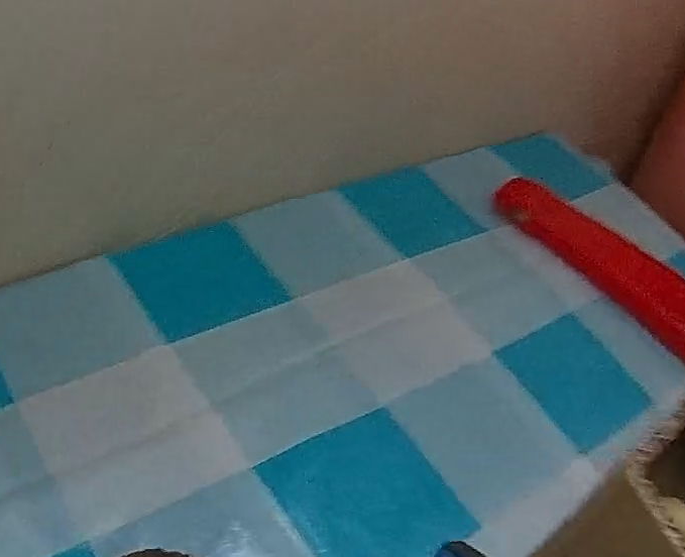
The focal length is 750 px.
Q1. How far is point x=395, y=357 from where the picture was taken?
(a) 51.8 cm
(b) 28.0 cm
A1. b

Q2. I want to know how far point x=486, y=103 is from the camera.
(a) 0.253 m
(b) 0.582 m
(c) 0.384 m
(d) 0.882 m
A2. c

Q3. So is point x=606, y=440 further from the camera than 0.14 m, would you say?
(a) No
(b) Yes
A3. b

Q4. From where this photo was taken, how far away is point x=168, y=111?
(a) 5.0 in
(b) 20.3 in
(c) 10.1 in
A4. c

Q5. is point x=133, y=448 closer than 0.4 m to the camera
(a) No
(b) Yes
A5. b

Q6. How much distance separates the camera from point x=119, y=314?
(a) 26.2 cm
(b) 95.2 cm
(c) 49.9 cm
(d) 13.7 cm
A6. a

